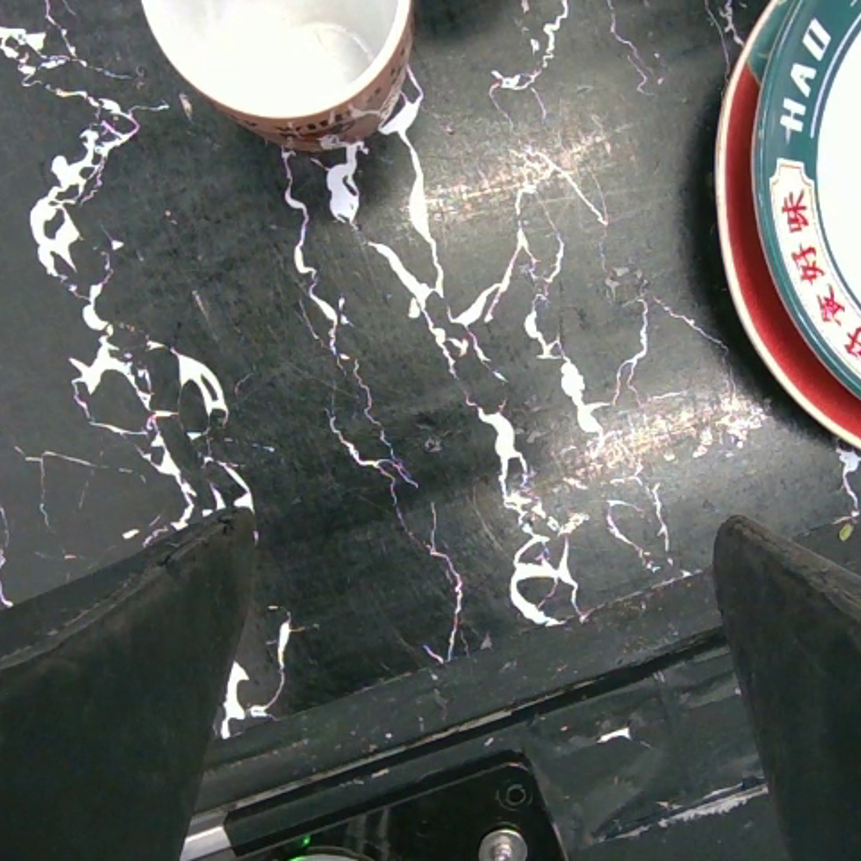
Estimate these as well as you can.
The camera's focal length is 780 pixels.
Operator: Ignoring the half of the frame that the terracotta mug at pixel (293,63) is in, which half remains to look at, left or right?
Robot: Right.
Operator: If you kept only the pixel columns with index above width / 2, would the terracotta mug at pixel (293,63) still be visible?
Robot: No.
